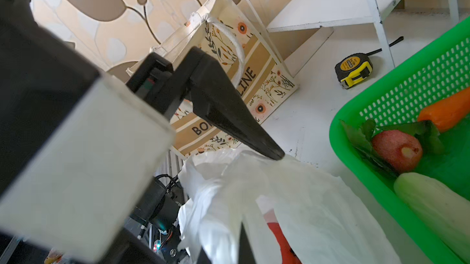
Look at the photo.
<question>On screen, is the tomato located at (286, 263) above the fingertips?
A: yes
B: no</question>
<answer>B: no</answer>
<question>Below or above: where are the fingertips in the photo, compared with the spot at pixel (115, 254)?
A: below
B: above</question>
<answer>B: above</answer>
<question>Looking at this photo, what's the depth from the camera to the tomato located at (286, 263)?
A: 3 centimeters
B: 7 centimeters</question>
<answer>B: 7 centimeters</answer>
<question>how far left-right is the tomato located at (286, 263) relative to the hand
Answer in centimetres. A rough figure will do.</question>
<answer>2 centimeters right</answer>
